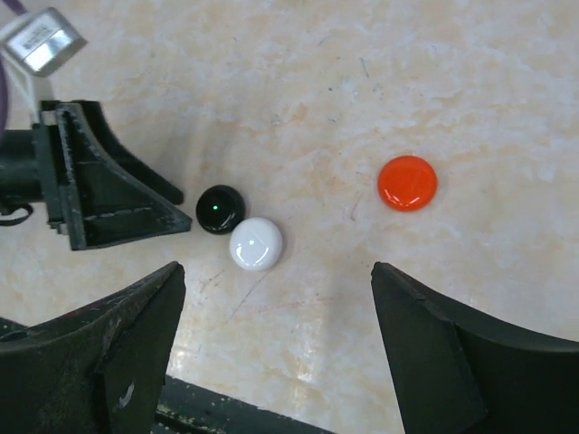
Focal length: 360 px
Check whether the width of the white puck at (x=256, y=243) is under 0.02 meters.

no

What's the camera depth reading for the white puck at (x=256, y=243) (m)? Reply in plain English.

Looking through the camera, the white puck at (x=256, y=243) is about 0.32 meters away.

